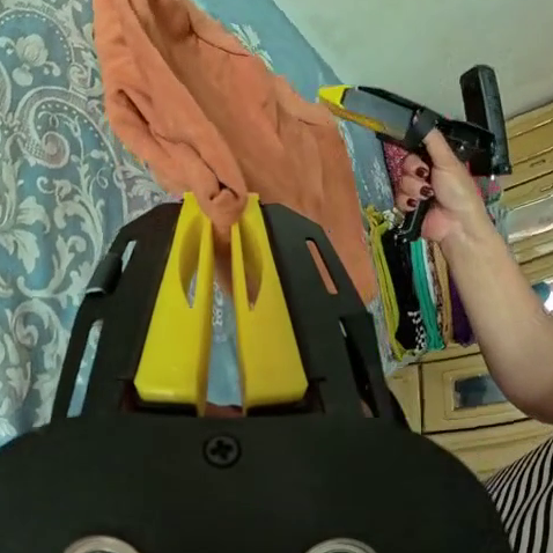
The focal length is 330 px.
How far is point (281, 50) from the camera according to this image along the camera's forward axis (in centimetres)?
81.7

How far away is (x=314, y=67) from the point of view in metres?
1.031

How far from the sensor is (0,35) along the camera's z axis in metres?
0.192

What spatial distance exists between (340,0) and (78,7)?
110.0 centimetres

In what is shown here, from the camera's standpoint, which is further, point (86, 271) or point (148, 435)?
point (86, 271)

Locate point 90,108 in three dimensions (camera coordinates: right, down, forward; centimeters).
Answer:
(-21.1, -18.7, 29.4)

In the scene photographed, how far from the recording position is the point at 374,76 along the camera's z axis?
139.5cm

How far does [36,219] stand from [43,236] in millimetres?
17

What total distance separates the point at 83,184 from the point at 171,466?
318 millimetres

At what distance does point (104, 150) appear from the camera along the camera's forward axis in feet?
1.009

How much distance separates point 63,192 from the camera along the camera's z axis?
26.1 cm

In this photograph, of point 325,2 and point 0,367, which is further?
point 325,2

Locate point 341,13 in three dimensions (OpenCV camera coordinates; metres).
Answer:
(0.308, -1.016, 1.006)

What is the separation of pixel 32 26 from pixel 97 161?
0.193 m

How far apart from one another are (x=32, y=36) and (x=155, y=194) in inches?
9.78

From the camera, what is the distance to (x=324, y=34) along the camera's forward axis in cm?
110.3

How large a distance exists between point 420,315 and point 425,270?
0.138 m

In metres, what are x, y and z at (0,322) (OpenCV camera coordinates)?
(-0.211, 0.048, 0.196)

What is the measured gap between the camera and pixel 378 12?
1.010 m

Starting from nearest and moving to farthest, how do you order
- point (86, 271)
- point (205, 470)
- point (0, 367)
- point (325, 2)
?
point (205, 470), point (0, 367), point (86, 271), point (325, 2)

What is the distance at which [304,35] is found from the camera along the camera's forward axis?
3.598 feet

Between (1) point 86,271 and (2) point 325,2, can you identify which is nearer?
(1) point 86,271

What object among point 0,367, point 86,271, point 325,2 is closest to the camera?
point 0,367
